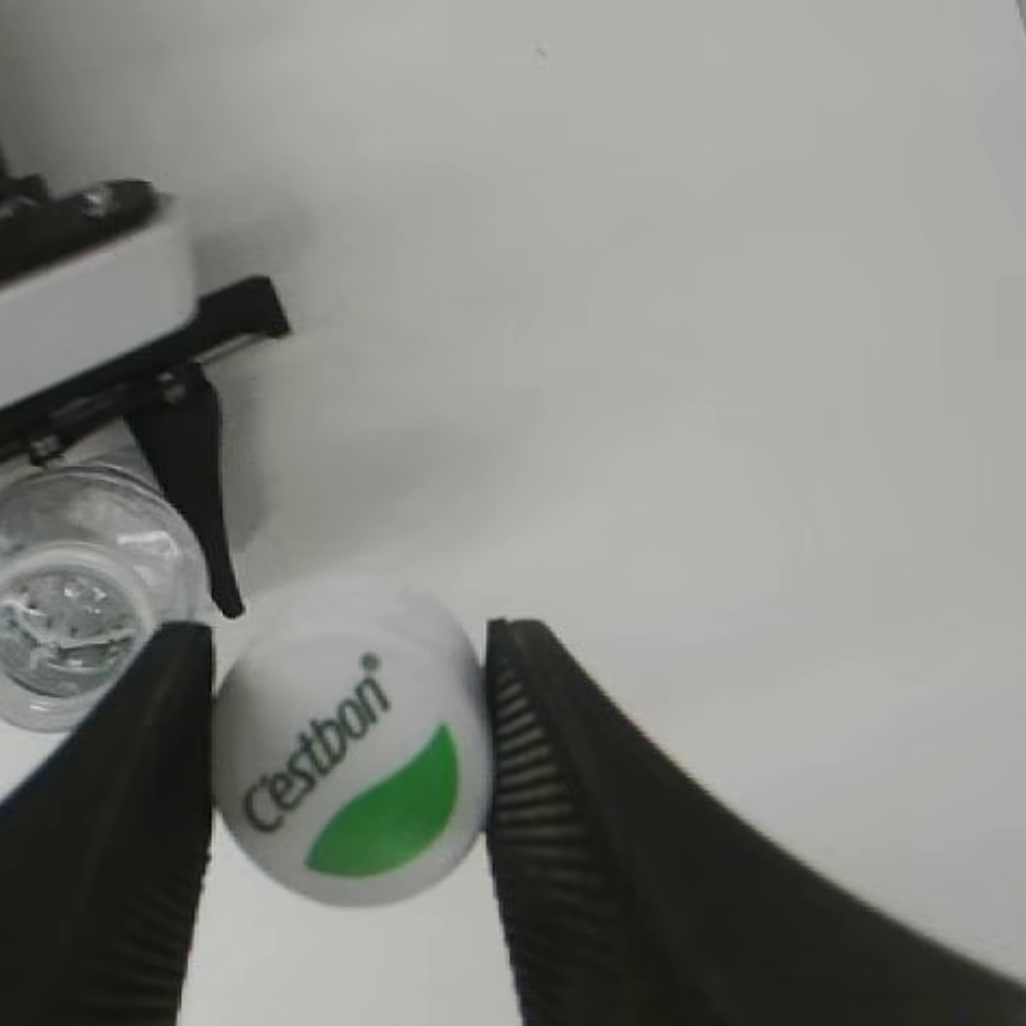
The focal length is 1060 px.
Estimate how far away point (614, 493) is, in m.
0.371
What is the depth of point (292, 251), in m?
0.353
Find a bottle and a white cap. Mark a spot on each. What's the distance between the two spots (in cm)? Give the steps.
Bottle: at (78, 560), depth ≈ 17.9 cm
White cap: at (351, 718), depth ≈ 10.4 cm
Difference across the image ≈ 4.8 cm
Depth difference = 17.9 - 10.4 = 7.5 cm
Distance = sqrt(difference across the image^2 + depth difference^2) = sqrt(4.8^2 + 7.5^2) = 8.9 cm
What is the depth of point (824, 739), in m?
0.383
